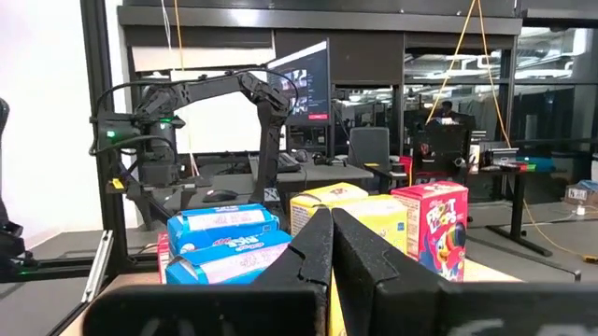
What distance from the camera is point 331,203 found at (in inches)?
10.08

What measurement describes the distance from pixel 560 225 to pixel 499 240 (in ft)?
3.365

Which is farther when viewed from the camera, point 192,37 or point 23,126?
point 192,37

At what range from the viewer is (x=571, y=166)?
14.805 feet

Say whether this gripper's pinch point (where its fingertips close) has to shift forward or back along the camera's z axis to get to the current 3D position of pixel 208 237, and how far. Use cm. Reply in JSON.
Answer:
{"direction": "forward", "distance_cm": 10.3}

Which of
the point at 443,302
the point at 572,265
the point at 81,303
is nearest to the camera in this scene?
the point at 443,302

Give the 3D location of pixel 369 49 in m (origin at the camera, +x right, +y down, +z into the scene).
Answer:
(0.797, -1.505, 3.799)

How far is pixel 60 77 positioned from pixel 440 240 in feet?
13.178

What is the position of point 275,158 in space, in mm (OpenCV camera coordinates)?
(-76, -25, 743)

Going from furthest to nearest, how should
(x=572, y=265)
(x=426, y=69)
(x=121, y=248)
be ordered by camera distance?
(x=426, y=69), (x=572, y=265), (x=121, y=248)

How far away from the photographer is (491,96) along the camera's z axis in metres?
4.242

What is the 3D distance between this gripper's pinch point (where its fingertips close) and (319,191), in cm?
19.1

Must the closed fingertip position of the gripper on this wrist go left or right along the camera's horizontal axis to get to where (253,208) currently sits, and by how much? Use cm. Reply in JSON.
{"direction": "left", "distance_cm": 5.3}

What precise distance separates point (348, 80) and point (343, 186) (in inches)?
145.46

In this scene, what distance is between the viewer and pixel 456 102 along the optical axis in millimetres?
4220

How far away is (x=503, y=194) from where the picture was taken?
4632 mm

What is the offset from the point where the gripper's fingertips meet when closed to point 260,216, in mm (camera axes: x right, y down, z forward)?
(-46, 19, 127)

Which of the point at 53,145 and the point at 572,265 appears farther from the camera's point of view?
the point at 53,145

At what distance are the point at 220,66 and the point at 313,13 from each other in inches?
52.81

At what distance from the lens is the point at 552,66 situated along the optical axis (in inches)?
174.73

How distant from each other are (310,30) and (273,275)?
412.0cm

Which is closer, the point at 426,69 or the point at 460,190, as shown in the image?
the point at 460,190

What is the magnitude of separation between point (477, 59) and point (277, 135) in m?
4.488

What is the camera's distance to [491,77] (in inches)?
166.51

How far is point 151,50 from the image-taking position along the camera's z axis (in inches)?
145.86

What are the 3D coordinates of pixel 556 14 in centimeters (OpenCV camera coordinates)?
(347.6, -214.3, 417.0)

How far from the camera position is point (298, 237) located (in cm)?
8.0
